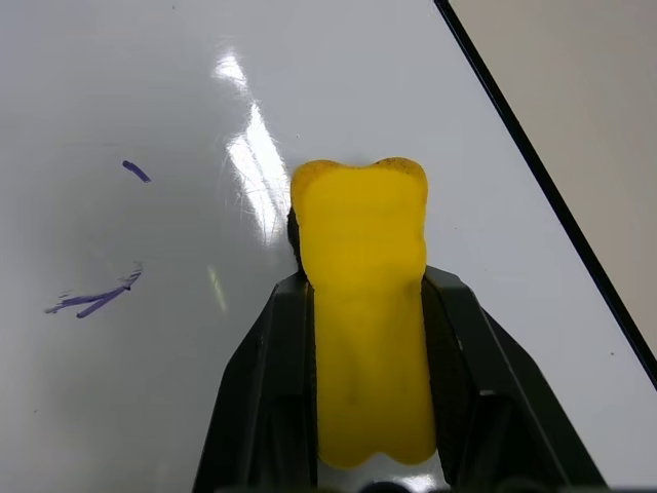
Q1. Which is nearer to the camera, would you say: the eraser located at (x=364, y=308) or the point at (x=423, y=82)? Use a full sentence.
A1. Measured from the camera, the closer of the eraser located at (x=364, y=308) and the point at (x=423, y=82) is the eraser located at (x=364, y=308).

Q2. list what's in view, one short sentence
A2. A yellow eraser-like block, black gripper jaws, and a glossy white board with marker strokes and a black edge.

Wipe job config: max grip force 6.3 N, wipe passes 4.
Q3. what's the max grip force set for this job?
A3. 6.3 N

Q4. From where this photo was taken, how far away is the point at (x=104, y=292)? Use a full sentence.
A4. Looking through the camera, the point at (x=104, y=292) is about 109 millimeters away.

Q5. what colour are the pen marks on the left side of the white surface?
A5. purple

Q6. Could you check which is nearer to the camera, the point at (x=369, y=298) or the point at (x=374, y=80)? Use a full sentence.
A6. Between the point at (x=369, y=298) and the point at (x=374, y=80), the one closer to the camera is the point at (x=369, y=298).

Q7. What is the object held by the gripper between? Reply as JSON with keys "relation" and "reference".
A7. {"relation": "between", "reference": "two black gripper jaws"}

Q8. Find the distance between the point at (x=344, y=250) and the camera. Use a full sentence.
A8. The depth of the point at (x=344, y=250) is 89 millimeters.

